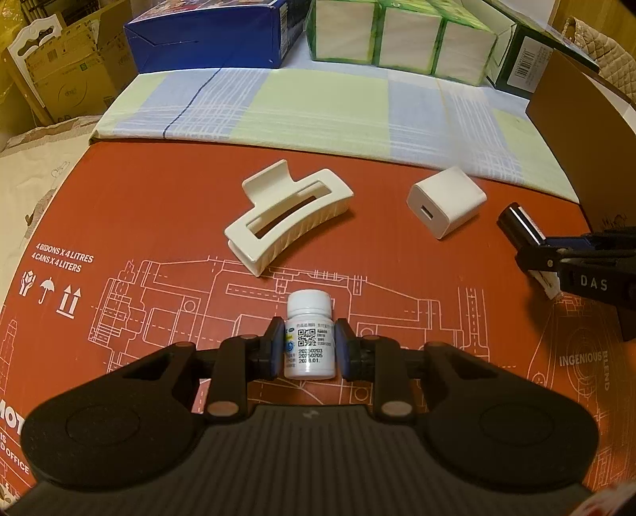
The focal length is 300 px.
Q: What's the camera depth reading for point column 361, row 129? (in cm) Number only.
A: 26.3
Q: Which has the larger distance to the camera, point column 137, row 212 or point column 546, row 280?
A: point column 137, row 212
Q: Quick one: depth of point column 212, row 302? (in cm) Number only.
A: 18.2
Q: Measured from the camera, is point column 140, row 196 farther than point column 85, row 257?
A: Yes.
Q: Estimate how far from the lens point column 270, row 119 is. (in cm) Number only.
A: 26.8
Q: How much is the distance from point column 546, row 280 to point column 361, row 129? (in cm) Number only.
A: 21.4
